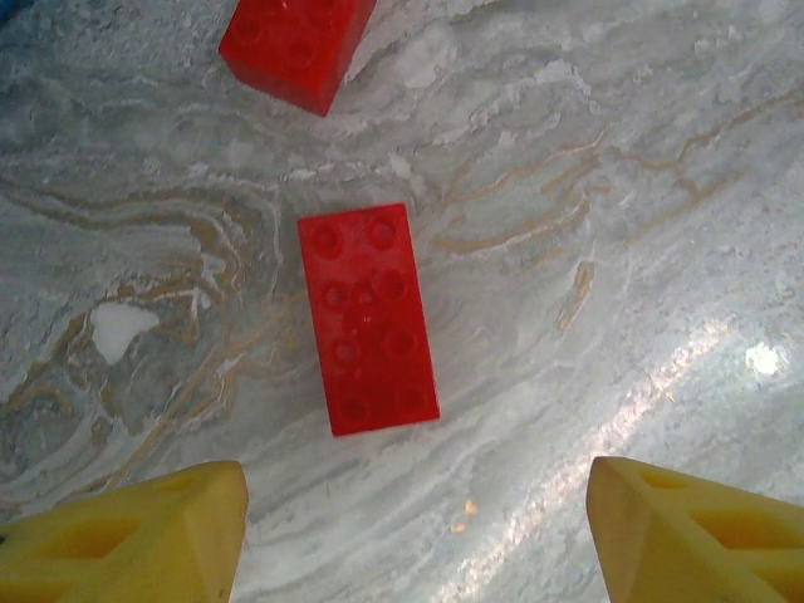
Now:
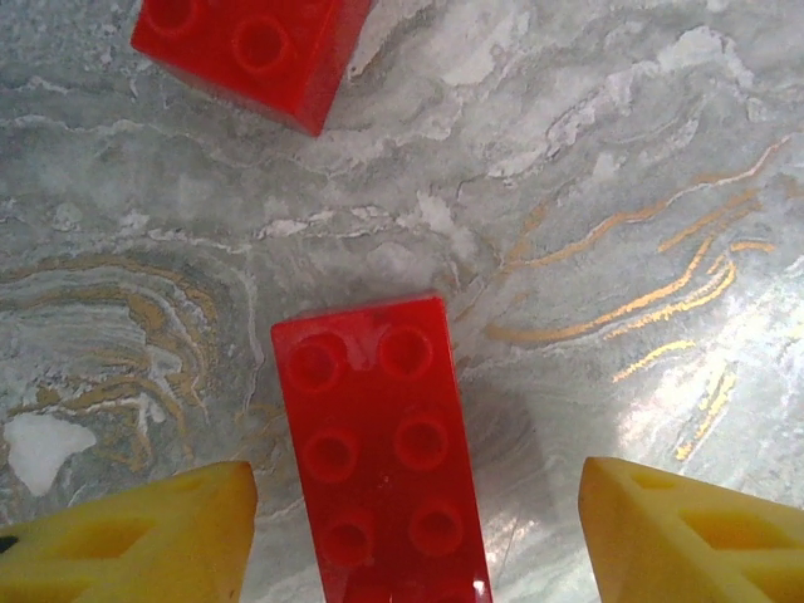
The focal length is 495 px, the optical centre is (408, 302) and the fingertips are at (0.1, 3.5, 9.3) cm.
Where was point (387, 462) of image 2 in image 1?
[370, 304]
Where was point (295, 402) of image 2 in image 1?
[312, 267]
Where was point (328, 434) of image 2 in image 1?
[333, 285]
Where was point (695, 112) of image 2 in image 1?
[558, 108]
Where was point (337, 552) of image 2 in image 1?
[336, 361]
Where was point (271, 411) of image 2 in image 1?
[287, 298]
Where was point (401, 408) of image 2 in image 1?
[379, 271]
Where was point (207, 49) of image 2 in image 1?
[267, 54]
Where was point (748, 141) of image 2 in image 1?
[591, 126]
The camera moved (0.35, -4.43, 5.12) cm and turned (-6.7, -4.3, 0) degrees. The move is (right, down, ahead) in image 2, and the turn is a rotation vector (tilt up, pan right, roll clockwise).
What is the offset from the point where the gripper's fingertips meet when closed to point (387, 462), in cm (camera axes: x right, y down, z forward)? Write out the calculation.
In image 1: (370, 304)
Lens distortion: small
With the camera's turn undone = (370, 304) rotated by (6.7, 4.3, 0) degrees = (407, 246)
Disparity in y = 246 - 462 = -216 px
Pixels from centre = 246 - 302 = -56 px
Depth = (focal length * move down - pixels from centre * move ahead) / disparity = (495 * (-4.43) - (-56) * 5.12) / (-216) = (-2192.85 - (-286.72)) / (-216) = -1906.13 / (-216) = 8.8 cm
Right of the camera = (x - centre x) * depth / focal length = (387 - 408) * 8.8 / 495 = -0.4 cm
Down from the camera = (y - centre y) * depth / focal length = (462 - 302) * 8.8 / 495 = 2.8 cm
From the fingertips = (right, down, depth) - fingertips = (-0.4, 2.8, 8.8) - (0.1, 3.5, 9.3) = (-0.5, -0.7, -0.5) cm
Between the fingers? yes
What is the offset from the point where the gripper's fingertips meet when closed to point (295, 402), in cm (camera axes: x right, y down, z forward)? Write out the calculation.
In image 1: (312, 267)
Lens distortion: small
With the camera's turn undone = (312, 267) rotated by (6.7, 4.3, 0) degrees = (349, 209)
Disparity in y = 209 - 402 = -193 px
Pixels from centre = 209 - 302 = -93 px
Depth = (focal length * move down - pixels from centre * move ahead) / disparity = (495 * (-4.43) - (-93) * 5.12) / (-193) = (-2192.85 - (-476.16)) / (-193) = -1716.69 / (-193) = 8.9 cm
Right of the camera = (x - centre x) * depth / focal length = (295 - 408) * 8.9 / 495 = -2.0 cm
Down from the camera = (y - centre y) * depth / focal length = (402 - 302) * 8.9 / 495 = 1.8 cm
From the fingertips = (right, down, depth) - fingertips = (-2.0, 1.8, 8.9) - (0.1, 3.5, 9.3) = (-2.1, -1.7, -0.4) cm
Between the fingers? maybe
